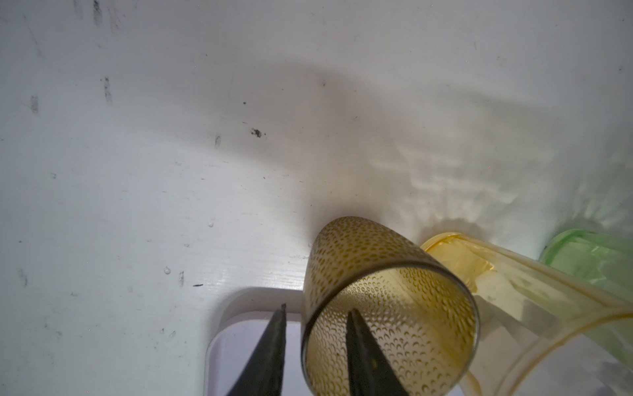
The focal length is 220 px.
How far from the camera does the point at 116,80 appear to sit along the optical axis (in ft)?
0.401

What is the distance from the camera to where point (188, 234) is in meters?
0.146

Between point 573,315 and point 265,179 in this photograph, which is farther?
point 265,179

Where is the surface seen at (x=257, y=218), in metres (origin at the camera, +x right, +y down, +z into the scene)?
(-0.038, 0.016, 0.149)

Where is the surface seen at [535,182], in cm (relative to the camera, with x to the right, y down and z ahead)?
(16.3, -0.7, 16.4)

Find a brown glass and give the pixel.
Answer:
(363, 253)

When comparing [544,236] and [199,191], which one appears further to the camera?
[544,236]

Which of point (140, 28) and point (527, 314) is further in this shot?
point (140, 28)

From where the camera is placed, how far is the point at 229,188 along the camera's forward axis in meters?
0.142

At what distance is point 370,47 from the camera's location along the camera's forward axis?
0.130 meters

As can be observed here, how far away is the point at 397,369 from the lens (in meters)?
0.111

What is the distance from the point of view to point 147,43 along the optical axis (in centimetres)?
11.9

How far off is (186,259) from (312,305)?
0.108 metres

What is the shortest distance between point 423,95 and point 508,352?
0.423 ft

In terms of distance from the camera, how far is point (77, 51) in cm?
11.7

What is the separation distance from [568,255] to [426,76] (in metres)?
0.166

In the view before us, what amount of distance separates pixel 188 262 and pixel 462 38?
0.219m

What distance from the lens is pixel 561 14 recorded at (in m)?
0.136
